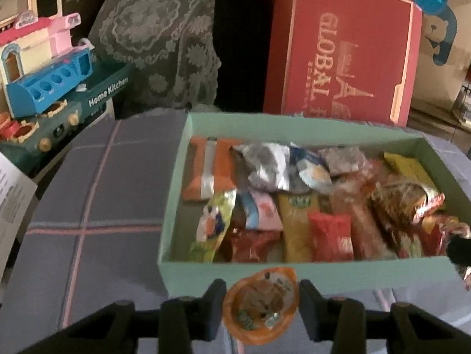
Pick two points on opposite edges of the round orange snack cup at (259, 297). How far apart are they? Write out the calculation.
Physical size: about 3.5 cm
Edge pixels: (250, 276), (277, 337)
Size in pixels = sqrt((277 - 250)^2 + (337 - 276)^2) = 67 px
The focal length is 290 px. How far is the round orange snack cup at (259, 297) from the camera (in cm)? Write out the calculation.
Depth = focal length * physical size / size in pixels = 290 * 3.5 / 67 = 15.1 cm
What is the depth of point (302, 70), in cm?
54.9
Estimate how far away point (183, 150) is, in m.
0.335
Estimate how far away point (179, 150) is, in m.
0.313
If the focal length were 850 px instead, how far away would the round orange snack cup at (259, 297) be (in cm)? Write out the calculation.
Depth = focal length * physical size / size in pixels = 850 * 3.5 / 67 = 44.4 cm
